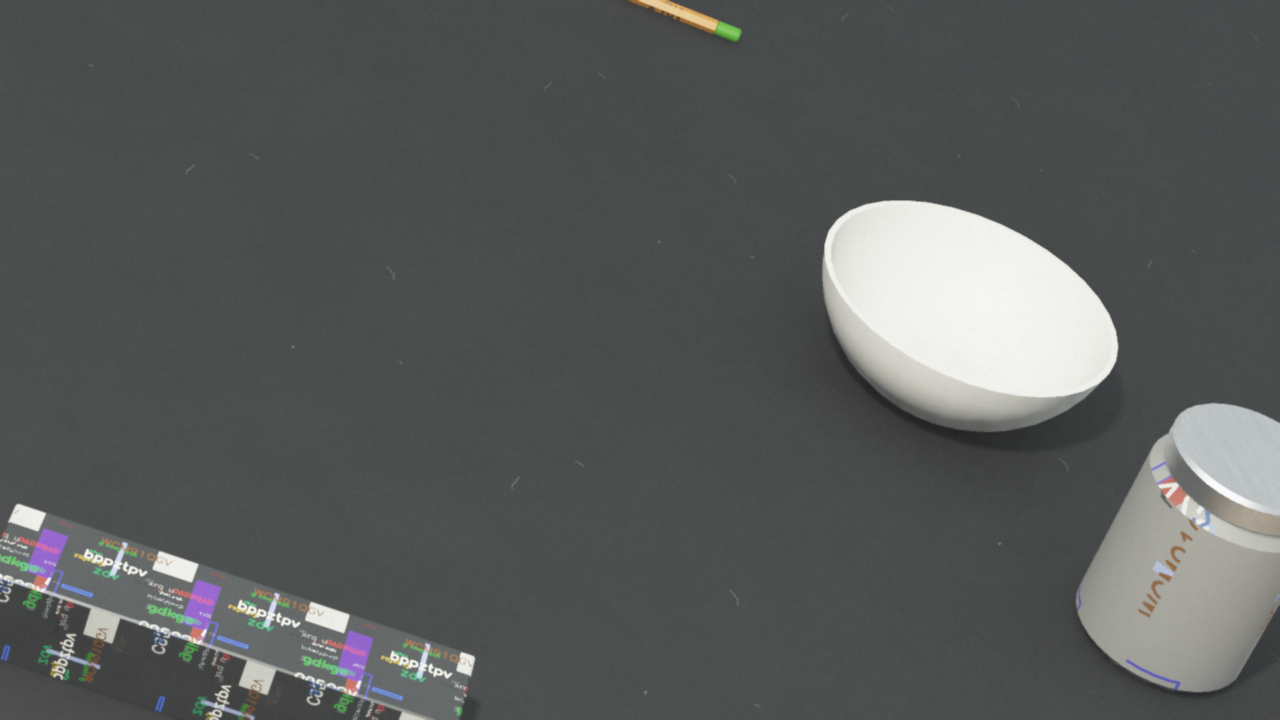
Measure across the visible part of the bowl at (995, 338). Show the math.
True size: about 14.8 cm
Edges: (824, 253), (1094, 388)
Apparent size = sqrt((1094 - 824)^2 + (388 - 253)^2) = 302 px
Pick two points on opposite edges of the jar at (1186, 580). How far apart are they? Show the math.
True size: about 13.1 cm
Edges: (1135, 677), (1272, 419)
Apparent size = sqrt((1272 - 1135)^2 + (677 - 419)^2) = 292 px
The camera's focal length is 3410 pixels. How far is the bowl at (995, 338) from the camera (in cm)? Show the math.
Depth = focal length * true size / apparent size = 3410 * 14.8 / 302 = 167.1 cm
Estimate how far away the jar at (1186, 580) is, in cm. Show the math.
Depth = focal length * true size / apparent size = 3410 * 13.1 / 292 = 153.0 cm
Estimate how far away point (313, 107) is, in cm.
169.6
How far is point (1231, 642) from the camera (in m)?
1.52
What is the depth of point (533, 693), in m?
1.40
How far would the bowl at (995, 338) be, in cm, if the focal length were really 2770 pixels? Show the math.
Depth = focal length * true size / apparent size = 2770 * 14.8 / 302 = 135.7 cm
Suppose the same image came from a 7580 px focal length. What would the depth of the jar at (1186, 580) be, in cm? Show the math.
Depth = focal length * true size / apparent size = 7580 * 13.1 / 292 = 340.1 cm
